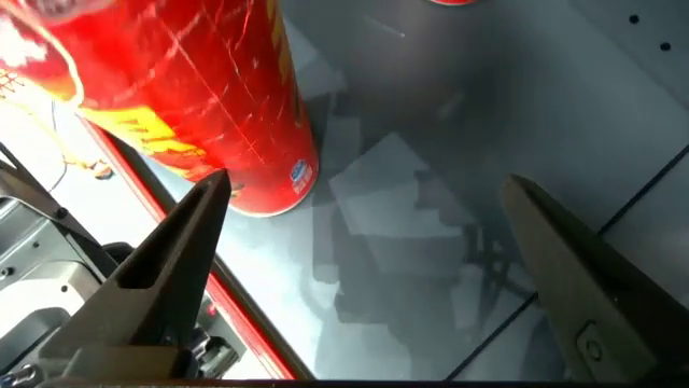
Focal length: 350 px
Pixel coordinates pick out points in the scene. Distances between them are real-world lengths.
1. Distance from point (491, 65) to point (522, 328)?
176 millimetres
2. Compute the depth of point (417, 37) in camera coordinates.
244 millimetres
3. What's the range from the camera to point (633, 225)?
231 millimetres
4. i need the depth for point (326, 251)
225 millimetres
